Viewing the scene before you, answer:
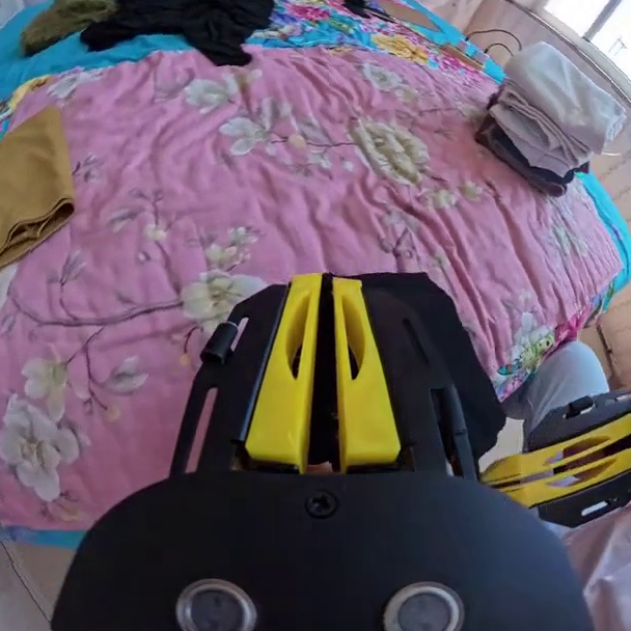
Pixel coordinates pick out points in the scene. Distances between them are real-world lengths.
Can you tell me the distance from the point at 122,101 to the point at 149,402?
55.9 cm

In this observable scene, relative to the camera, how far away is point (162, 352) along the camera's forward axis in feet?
1.070

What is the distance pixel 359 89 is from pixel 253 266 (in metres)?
0.528

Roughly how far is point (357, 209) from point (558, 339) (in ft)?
1.746

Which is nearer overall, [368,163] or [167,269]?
[167,269]

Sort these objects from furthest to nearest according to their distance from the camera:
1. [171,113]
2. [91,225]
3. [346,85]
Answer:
[346,85]
[171,113]
[91,225]

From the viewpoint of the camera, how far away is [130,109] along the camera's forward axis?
0.404 m

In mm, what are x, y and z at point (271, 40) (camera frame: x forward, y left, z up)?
(579, 138, 754)

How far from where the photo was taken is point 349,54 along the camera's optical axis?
615mm

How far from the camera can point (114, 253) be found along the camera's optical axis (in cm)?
33.4

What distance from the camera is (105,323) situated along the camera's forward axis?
310 millimetres

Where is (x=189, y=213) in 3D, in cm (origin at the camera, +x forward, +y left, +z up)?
(37.9, 18.2, 14.1)

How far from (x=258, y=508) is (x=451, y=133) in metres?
0.809

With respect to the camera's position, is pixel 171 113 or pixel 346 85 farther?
pixel 346 85

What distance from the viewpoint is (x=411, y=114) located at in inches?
22.43

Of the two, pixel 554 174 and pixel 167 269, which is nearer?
pixel 167 269

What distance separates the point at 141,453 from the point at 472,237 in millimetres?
612

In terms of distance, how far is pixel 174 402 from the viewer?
31.6 cm

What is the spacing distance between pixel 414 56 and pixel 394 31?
0.220 metres

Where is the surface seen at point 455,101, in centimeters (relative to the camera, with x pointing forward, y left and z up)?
(64.4, -40.9, 61.8)

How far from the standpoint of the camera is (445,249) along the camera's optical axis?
0.468m

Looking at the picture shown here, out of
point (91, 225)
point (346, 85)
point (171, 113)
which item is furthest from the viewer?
point (346, 85)

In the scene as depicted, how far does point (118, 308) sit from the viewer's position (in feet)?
1.044
